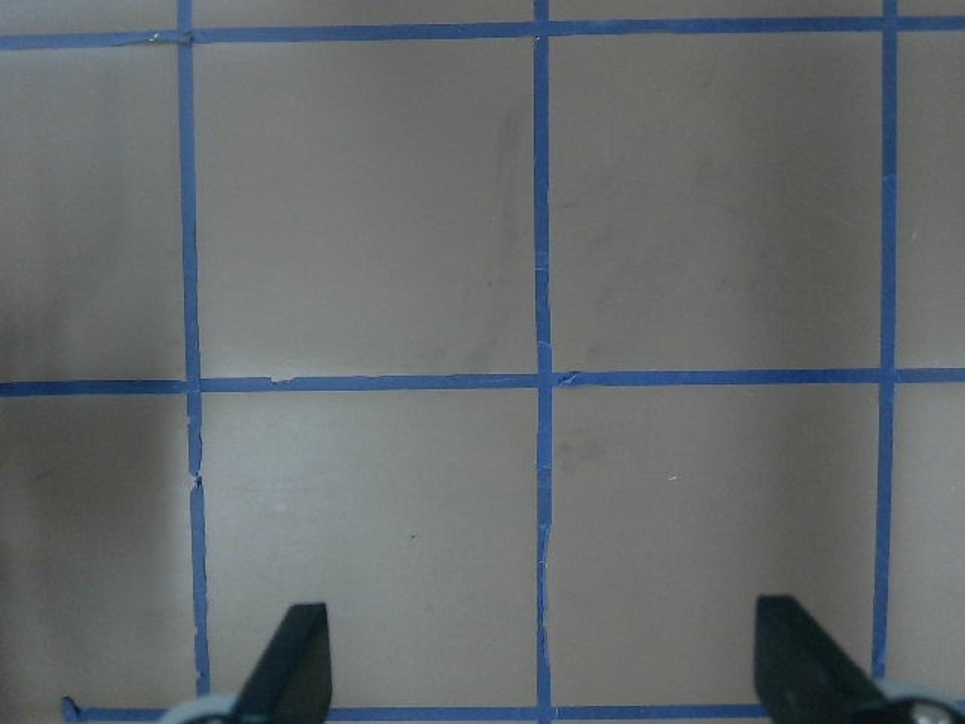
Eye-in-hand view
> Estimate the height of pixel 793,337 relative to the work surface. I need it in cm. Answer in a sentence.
Relative to the work surface, the height of pixel 793,337 is 0.0 centimetres.
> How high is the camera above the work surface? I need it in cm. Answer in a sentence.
The camera is 48.3 centimetres above the work surface.
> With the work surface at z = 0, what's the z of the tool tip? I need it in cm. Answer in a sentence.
The tool tip's height over the work surface is 32.6 centimetres.
